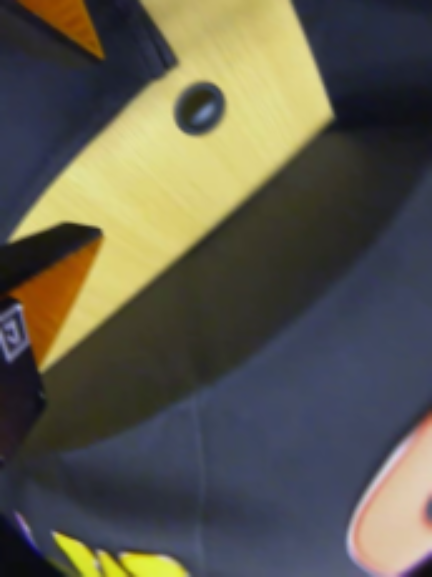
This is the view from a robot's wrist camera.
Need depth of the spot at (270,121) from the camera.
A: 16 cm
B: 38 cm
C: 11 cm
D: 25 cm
B: 38 cm
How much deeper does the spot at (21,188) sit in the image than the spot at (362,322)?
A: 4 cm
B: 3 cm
A: 4 cm
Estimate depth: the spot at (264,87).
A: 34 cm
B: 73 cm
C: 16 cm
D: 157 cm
A: 34 cm
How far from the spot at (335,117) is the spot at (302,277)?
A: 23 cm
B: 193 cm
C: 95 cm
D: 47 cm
A: 23 cm
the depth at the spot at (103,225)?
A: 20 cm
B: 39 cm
B: 39 cm
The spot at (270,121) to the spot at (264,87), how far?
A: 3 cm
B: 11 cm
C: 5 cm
C: 5 cm
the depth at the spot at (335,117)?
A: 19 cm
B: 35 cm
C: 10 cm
B: 35 cm
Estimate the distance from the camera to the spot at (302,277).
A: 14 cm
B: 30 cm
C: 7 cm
B: 30 cm
